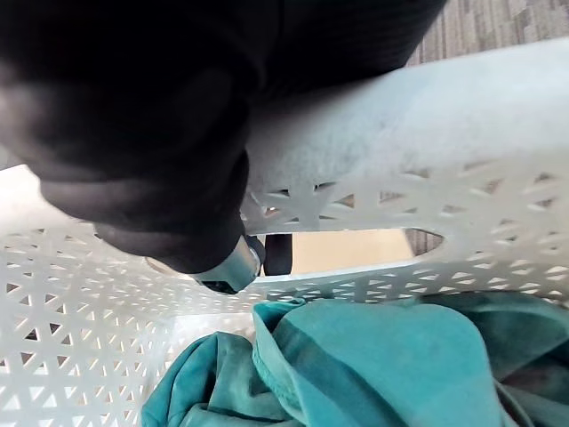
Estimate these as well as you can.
Q: Estimate the distance between the camera and the teal cloth at (373, 356).
A: 0.117 m
Q: Please tell me the depth of the spot at pixel (179, 368) as seen from the camera.
A: 0.179 m
Q: camera to the spot at pixel (416, 326) distance pls
A: 0.124 m
Q: If I'm looking through this camera, how far away is the spot at pixel (248, 292)?
A: 0.176 m
Q: Looking at this photo, what's the depth of the spot at pixel (415, 194)?
A: 0.073 m
Q: How far off is the spot at pixel (251, 209) from whoever took this picture?
A: 0.086 m
